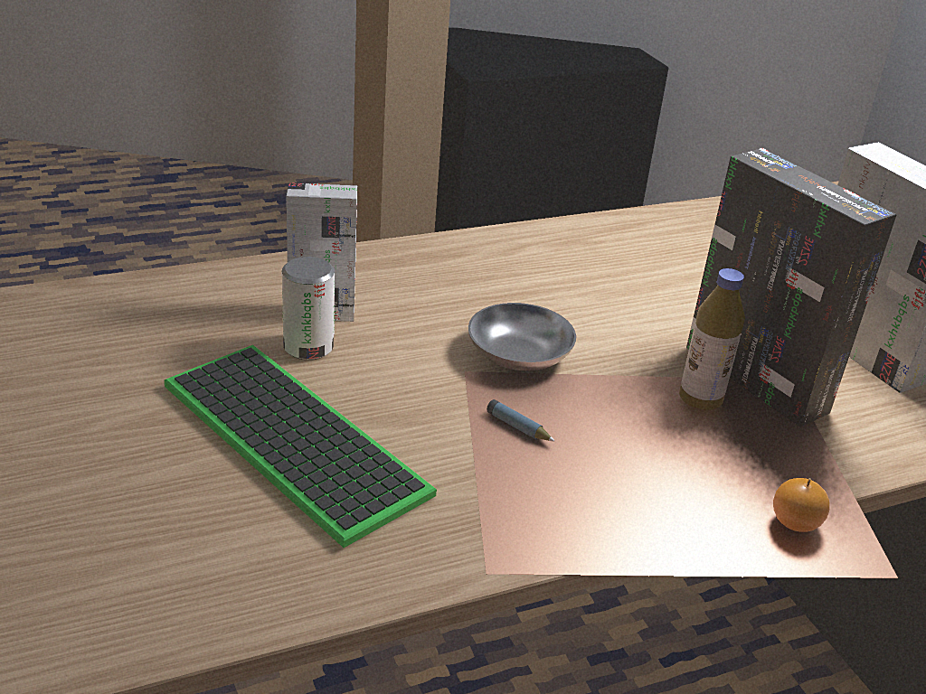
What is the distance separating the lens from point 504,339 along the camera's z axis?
57.94 inches

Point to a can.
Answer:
(308, 307)

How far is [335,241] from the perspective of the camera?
1416 millimetres

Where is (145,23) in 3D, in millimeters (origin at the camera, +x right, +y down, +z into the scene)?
(-1123, -1142, 3800)

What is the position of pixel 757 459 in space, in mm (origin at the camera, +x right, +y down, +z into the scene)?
(356, 136, 1302)

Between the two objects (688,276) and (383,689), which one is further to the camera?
(383,689)

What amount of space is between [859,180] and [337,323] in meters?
0.72

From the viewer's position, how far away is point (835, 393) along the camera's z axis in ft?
4.50

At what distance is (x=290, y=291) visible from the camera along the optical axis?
1346 millimetres

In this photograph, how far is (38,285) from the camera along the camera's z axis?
4.933ft

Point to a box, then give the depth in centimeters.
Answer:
(325, 234), 140.9 centimeters

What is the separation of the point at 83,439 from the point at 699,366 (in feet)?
2.45

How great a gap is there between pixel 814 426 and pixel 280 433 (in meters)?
0.67

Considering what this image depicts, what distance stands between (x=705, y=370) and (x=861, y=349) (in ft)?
0.93

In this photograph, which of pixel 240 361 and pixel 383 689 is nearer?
pixel 240 361

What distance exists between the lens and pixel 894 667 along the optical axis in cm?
214.1

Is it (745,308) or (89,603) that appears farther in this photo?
(745,308)

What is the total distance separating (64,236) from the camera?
11.560 ft

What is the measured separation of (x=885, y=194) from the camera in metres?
1.39
